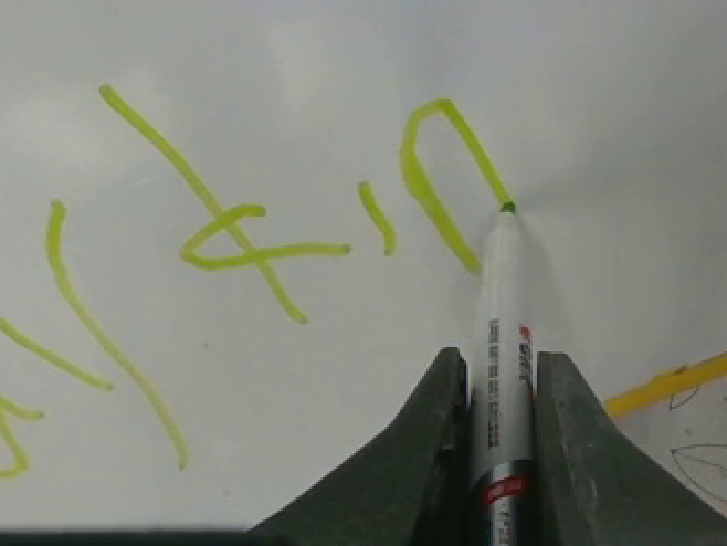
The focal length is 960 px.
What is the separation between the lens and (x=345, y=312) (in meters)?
0.21

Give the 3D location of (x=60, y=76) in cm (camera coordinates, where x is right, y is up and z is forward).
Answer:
(-5.5, 3.6, 18.6)

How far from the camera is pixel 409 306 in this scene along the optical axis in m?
0.21

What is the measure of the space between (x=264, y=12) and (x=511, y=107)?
49 millimetres

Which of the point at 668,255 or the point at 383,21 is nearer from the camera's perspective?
the point at 383,21

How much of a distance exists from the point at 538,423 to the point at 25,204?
127 mm

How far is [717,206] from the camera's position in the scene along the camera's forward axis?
18.9cm

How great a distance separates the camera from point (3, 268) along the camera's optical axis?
21.2 centimetres

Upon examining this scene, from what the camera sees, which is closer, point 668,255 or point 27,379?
point 668,255

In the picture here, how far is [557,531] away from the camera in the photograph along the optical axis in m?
0.09

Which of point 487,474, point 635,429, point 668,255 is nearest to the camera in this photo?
point 487,474

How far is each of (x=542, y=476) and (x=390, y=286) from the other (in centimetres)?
10.5

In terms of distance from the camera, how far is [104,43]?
18.2 cm

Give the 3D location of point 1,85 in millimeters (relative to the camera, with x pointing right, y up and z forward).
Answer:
(-66, 35, 188)

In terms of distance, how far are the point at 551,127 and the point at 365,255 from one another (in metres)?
0.05

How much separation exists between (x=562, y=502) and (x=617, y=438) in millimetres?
19

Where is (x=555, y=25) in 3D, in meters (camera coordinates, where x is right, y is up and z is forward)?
(0.035, 0.045, 0.172)

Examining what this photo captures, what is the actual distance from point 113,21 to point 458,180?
0.07 metres

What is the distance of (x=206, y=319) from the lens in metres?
0.21

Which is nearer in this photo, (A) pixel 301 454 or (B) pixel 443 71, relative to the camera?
(B) pixel 443 71

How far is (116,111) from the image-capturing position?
0.19 meters

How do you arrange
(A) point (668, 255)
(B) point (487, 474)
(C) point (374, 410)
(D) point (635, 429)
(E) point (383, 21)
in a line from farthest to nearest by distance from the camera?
(D) point (635, 429) → (C) point (374, 410) → (A) point (668, 255) → (E) point (383, 21) → (B) point (487, 474)

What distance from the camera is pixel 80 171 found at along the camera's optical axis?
0.20 m
